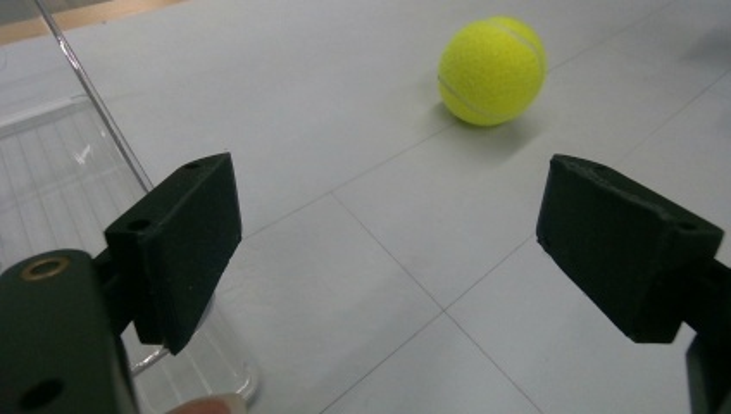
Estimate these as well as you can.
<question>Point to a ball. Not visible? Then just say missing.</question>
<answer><492, 71></answer>
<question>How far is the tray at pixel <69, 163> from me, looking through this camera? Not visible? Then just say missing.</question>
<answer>From where the picture was taken, the tray at pixel <69, 163> is about 22.5 centimeters away.</answer>
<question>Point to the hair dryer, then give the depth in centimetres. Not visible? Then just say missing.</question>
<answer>missing</answer>
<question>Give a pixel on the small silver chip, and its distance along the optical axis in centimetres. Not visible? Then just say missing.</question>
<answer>missing</answer>
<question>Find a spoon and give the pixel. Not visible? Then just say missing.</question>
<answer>missing</answer>
